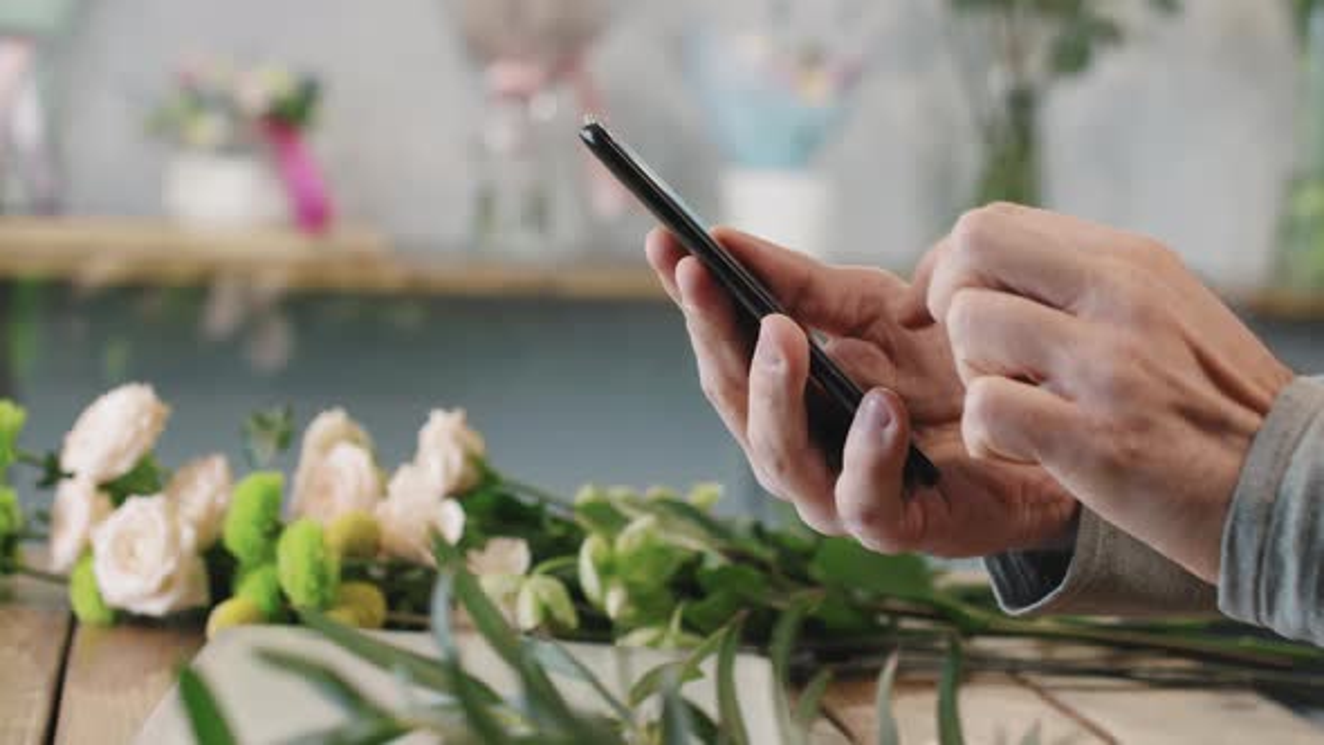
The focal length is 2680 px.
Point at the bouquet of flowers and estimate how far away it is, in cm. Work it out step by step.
Pixel: (250, 124)
Endpoints: (178, 77), (328, 196)
Span in pixels = sqrt((328 - 178)^2 + (196 - 77)^2) = 191 px
True span ≈ 16.7 cm
Depth = focal length * true span / span in pixels = 2680 * 16.7 / 191 = 234.3 cm
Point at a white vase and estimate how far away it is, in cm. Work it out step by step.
Pixel: (223, 191)
Endpoints: (164, 180), (286, 200)
Span in pixels = sqrt((286 - 164)^2 + (200 - 180)^2) = 124 px
True span ≈ 10.7 cm
Depth = focal length * true span / span in pixels = 2680 * 10.7 / 124 = 231.3 cm
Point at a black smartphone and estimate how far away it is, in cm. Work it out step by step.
Pixel: (750, 299)
Endpoints: (589, 120), (912, 483)
Span in pixels = sqrt((912 - 589)^2 + (483 - 120)^2) = 486 px
True span ≈ 16.9 cm
Depth = focal length * true span / span in pixels = 2680 * 16.9 / 486 = 93.2 cm
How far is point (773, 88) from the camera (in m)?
2.47
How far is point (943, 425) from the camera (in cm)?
102.6
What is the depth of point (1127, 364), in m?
0.80
